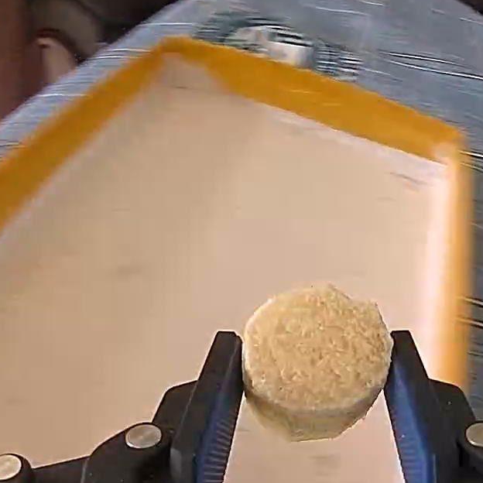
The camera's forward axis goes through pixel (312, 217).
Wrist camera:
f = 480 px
- Express the location of the pale peeled chunk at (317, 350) relative to the camera as a 3D vector in m, with the axes being x right, y up, z forward.
= (0.001, -0.029, 0.102)
